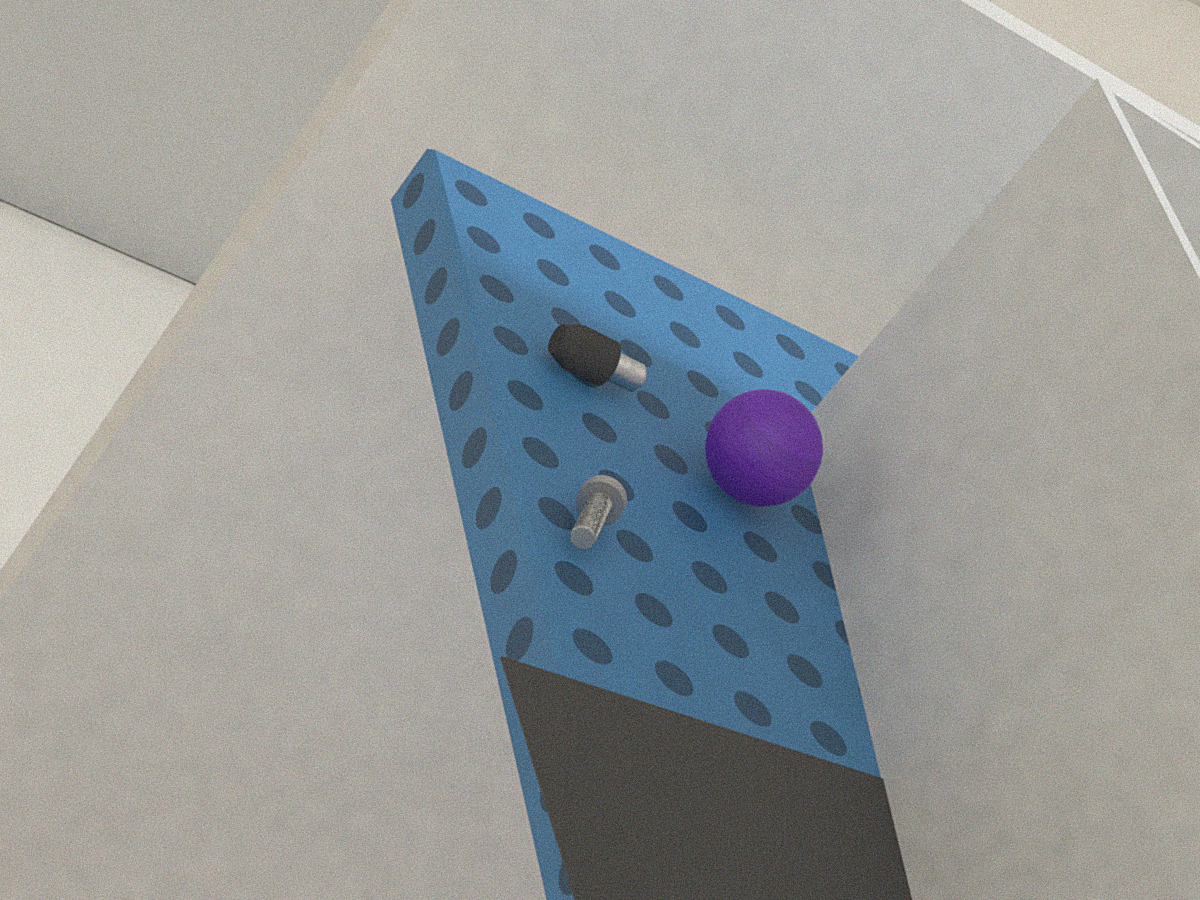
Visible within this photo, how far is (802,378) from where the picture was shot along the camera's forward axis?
3.239ft

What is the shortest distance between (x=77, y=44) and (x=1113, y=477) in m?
1.304

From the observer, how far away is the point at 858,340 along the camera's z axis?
1.122m

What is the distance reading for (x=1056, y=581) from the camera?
759 mm

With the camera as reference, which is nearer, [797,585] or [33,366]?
[797,585]

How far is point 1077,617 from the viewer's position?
29.19 inches

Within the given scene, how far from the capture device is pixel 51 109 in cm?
193.4

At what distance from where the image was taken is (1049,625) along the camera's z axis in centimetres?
75.2

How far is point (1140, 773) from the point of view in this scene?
684 millimetres

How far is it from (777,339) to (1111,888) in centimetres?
37.0

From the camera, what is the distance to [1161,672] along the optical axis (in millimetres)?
696

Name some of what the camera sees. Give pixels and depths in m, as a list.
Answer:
- bolt [597, 509]: 0.786 m
- ball [764, 447]: 0.850 m

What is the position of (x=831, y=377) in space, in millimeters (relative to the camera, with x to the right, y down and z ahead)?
(91, -28, 1005)

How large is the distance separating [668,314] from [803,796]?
254mm

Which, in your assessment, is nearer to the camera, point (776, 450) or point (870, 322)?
point (776, 450)

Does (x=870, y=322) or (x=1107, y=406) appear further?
(x=870, y=322)

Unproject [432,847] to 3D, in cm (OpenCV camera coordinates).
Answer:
(-8.3, 19.7, 127.5)

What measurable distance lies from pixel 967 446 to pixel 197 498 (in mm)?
399
